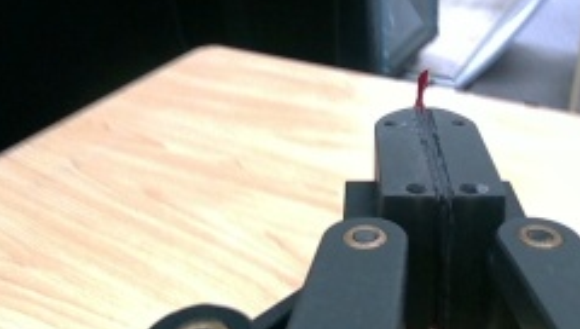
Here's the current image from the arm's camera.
The spot at pixel column 64, row 218 vs the spot at pixel column 93, row 27: is the first one nearer the camera?
yes
How far into the scene is the spot at pixel column 511, row 153, counting from the camera, in m? No need to be exact. Reply in plain English.
The distance between the lens and the spot at pixel column 511, row 153 is 0.4 m.
The spot at pixel column 64, row 160: more than 1 m from the lens or not?
no
How far from the camera would you say the spot at pixel column 448, row 71 is, in m? No need to be exact. Reply in plain English.
From the lens, the spot at pixel column 448, row 71 is about 2.0 m away.
What depth does the camera see the spot at pixel column 271, row 6 at, in m? No need to be exact. Reply in plain English.
The image puts the spot at pixel column 271, row 6 at a depth of 1.6 m.
